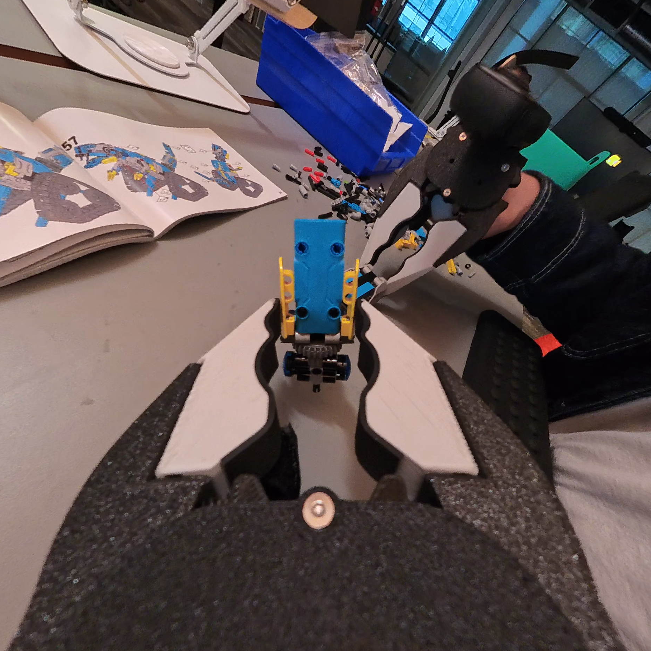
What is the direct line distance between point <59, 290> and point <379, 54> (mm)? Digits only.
4677
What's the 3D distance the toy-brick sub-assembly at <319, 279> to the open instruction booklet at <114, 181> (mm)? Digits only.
196
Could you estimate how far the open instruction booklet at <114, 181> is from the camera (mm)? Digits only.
211
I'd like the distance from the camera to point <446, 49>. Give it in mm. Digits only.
4822
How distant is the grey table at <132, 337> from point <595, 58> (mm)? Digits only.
7180
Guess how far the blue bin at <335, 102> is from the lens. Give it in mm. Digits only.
463
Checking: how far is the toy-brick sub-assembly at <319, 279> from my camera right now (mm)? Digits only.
130
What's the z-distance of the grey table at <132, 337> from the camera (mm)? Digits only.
162
